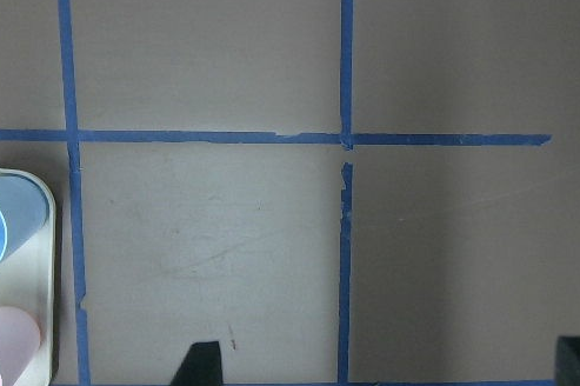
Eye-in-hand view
claw tip to the cup @ (1, 338) distance: 412 millimeters
